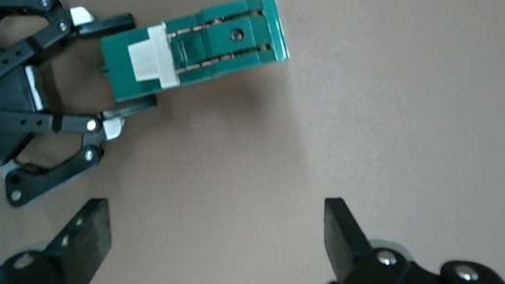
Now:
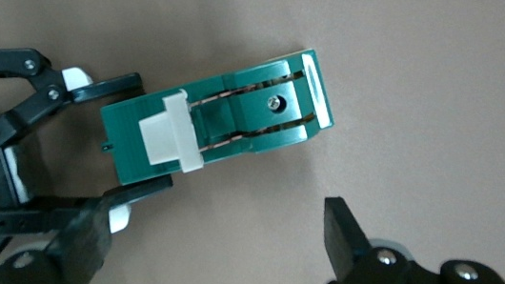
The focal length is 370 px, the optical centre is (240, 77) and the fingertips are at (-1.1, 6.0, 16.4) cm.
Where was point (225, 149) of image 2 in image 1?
[197, 72]
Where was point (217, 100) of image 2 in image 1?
[191, 33]
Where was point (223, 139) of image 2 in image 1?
[194, 64]
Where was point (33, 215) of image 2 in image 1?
[47, 118]
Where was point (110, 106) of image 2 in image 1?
[107, 37]
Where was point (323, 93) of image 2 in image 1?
[280, 32]
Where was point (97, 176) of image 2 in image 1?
[97, 97]
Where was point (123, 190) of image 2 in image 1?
[117, 106]
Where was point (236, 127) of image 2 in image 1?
[206, 55]
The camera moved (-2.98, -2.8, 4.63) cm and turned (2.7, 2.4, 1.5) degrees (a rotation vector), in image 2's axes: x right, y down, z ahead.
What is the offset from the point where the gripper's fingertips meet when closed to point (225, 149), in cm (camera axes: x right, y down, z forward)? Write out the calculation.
In image 1: (197, 72)
Lens distortion: small
Corrected for the turn = (197, 72) rotated by (-2.7, -2.4, -1.5) degrees = (181, 91)
Disparity in y = 91 - 149 = -58 px
Pixels from centre = 91 - 77 = 14 px
Depth = (focal length * move down - pixels from centre * move ahead) / disparity = (370 * (-2.8) - 14 * 4.63) / (-58) = (-1036 - 64.82) / (-58) = -1100.82 / (-58) = 19.0 cm
Right of the camera = (x - centre x) * depth / focal length = (225 - 240) * 19.0 / 370 = -0.8 cm
Down from the camera = (y - centre y) * depth / focal length = (149 - 77) * 19.0 / 370 = 3.7 cm
From the fingertips = (right, down, depth) - fingertips = (-0.8, 3.7, 19.0) - (-1.1, 6.0, 16.4) = (0.3, -2.3, 2.6) cm
If I closed now, would that point be between the fingertips? no
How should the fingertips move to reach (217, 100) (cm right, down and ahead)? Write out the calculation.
In image 1: (191, 33)
Lens distortion: small
Corrected for the turn = (191, 33) rotated by (-2.7, -2.4, -1.5) degrees = (174, 52)
Disparity in y = 52 - 100 = -48 px
Pixels from centre = 52 - 77 = -25 px
Depth = (focal length * move down - pixels from centre * move ahead) / disparity = (370 * (-2.8) - (-25) * 4.63) / (-48) = (-1036 - (-115.75)) / (-48) = -920.25 / (-48) = 19.2 cm
Right of the camera = (x - centre x) * depth / focal length = (217 - 240) * 19.2 / 370 = -1.2 cm
Down from the camera = (y - centre y) * depth / focal length = (100 - 77) * 19.2 / 370 = 1.2 cm
From the fingertips = (right, down, depth) - fingertips = (-1.2, 1.2, 19.2) - (-1.1, 6.0, 16.4) = (-0.1, -4.8, 2.8) cm
If I closed now, would that point be between the fingertips? no
